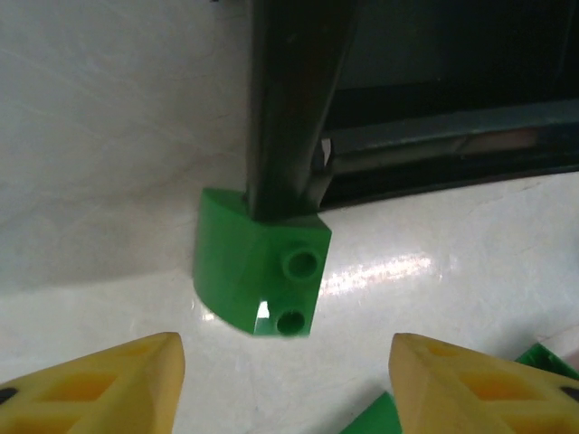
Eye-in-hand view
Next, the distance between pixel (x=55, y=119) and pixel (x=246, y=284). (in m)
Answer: 0.065 meters
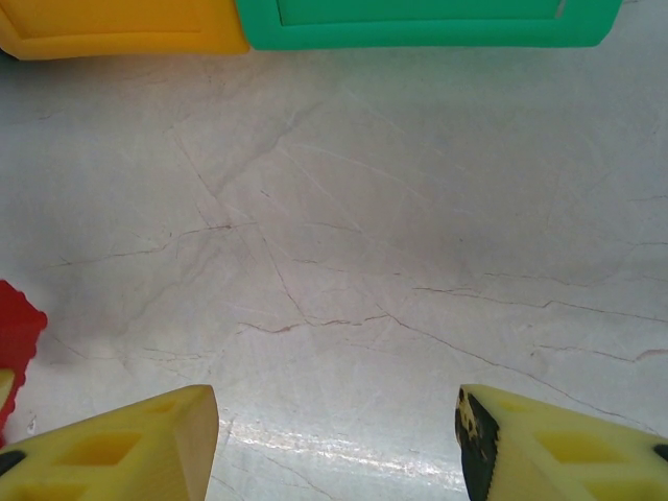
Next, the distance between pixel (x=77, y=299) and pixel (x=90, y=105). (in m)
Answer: 0.101 meters
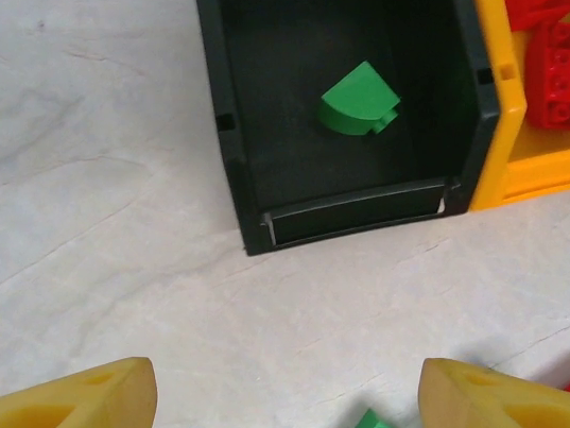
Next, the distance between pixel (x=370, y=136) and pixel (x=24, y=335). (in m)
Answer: 0.230 meters
